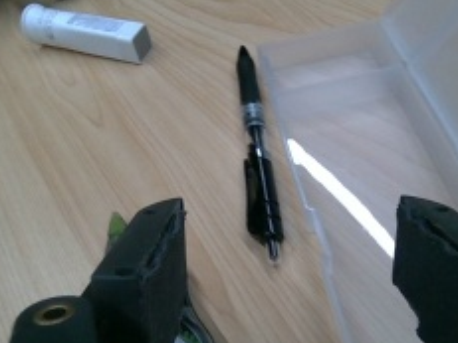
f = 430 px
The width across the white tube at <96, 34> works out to 1 inch.
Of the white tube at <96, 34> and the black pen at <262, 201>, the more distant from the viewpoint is the white tube.
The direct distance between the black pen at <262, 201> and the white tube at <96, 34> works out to 7 inches.
